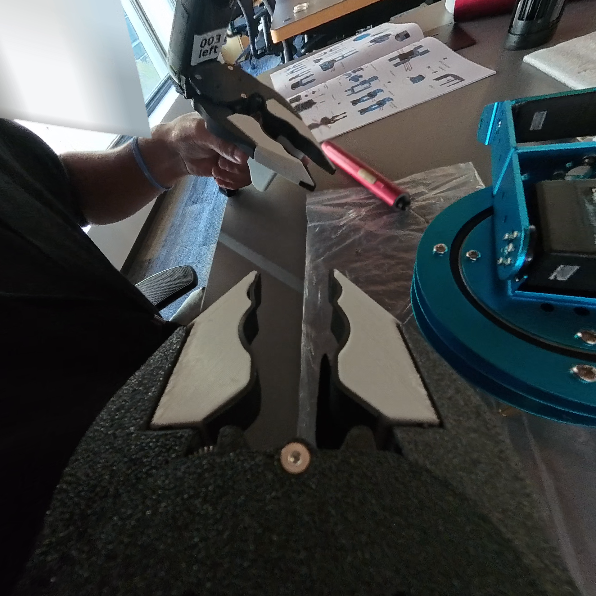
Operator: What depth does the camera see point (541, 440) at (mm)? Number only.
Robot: 135
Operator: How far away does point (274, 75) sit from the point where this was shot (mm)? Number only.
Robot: 599
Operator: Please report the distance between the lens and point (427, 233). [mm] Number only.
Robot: 138
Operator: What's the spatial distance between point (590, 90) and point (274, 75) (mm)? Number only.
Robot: 672
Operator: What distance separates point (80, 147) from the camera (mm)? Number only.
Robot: 1775
